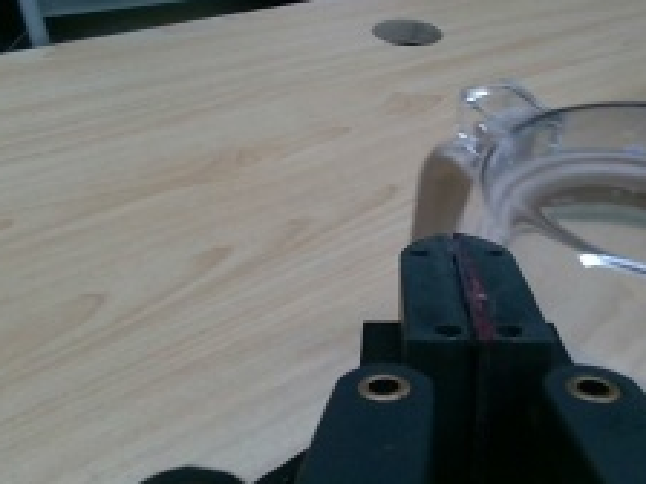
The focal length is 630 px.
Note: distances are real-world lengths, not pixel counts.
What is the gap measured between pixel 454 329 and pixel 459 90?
1.020 ft

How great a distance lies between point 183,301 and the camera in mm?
235

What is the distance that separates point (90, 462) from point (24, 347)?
0.06m

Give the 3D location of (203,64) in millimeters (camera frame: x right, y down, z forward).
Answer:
(-71, -107, 390)

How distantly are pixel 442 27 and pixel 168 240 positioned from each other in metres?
0.28

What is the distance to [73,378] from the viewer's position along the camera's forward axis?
0.21 metres

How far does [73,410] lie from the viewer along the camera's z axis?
19.9 centimetres

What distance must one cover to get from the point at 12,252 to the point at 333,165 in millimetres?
141

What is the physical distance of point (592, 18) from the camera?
1.553ft

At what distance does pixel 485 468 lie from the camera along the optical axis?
8.0 cm

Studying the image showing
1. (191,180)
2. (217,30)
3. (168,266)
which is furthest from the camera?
(217,30)

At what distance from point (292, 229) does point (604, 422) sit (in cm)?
21.0

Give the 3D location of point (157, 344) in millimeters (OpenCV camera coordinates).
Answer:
(-55, 35, 219)

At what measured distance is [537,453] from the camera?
7.3cm

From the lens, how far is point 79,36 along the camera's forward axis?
1541mm

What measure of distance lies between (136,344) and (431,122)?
0.653 ft

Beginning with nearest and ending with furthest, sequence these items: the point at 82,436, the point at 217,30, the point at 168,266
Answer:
the point at 82,436 → the point at 168,266 → the point at 217,30

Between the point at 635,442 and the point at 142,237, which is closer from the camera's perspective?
the point at 635,442

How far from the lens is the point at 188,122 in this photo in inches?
13.26

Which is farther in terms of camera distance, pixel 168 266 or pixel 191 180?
pixel 191 180

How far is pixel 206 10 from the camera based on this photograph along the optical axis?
5.349ft

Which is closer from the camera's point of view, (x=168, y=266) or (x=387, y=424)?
(x=387, y=424)

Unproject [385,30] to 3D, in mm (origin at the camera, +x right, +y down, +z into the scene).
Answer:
(45, -149, 441)
